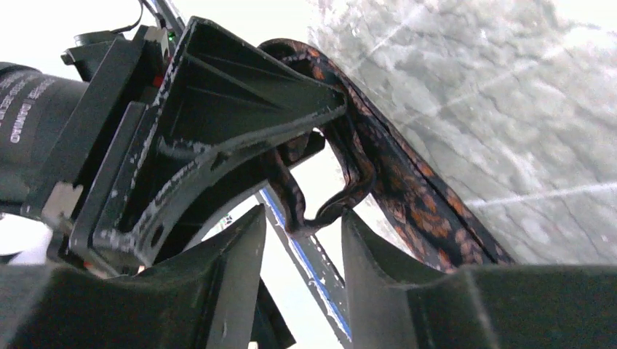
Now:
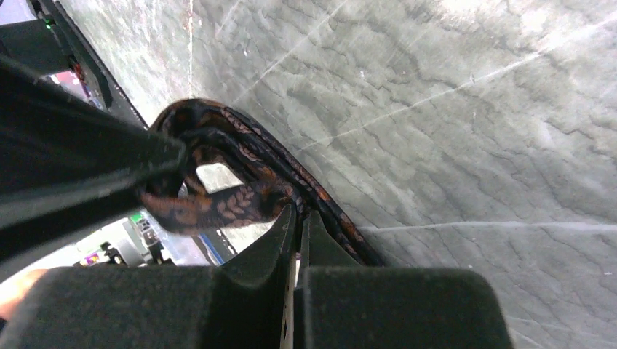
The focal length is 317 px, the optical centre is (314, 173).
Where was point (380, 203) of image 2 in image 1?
[490, 172]
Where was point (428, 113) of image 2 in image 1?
[562, 64]
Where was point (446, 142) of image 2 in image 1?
[582, 93]
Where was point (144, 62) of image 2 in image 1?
hidden
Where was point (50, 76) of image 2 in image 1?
hidden
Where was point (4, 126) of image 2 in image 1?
moved
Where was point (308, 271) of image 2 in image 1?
on the gripper
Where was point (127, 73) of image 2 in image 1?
hidden
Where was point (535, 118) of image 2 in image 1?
out of view
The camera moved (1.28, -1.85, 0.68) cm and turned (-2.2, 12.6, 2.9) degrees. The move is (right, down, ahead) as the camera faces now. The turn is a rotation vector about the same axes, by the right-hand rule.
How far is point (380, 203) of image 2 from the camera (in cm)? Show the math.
Same point in image 1: (490, 172)
Lens distortion: small
Corrected for the turn = (490, 172) rotated by (2.2, -12.6, -2.9) degrees = (407, 154)
Disparity in y = 154 - 203 = -49 px
Pixels from centre = 154 - 173 = -19 px
Depth = (focal length · move down - pixels from centre · move ahead) / disparity = (317 · (-1.85) - (-19) · 0.68) / (-49) = (-586.45 - (-12.92)) / (-49) = -573.53 / (-49) = 11.7 cm
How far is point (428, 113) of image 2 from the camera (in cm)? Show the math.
Same point in image 1: (562, 64)
Lens distortion: small
Corrected for the turn = (562, 64) rotated by (2.2, -12.6, -2.9) degrees = (462, 56)
Disparity in y = 56 - 113 = -57 px
Pixels from centre = 56 - 173 = -117 px
Depth = (focal length · move down - pixels from centre · move ahead) / disparity = (317 · (-1.85) - (-117) · 0.68) / (-57) = (-586.45 - (-79.56)) / (-57) = -506.89 / (-57) = 8.9 cm
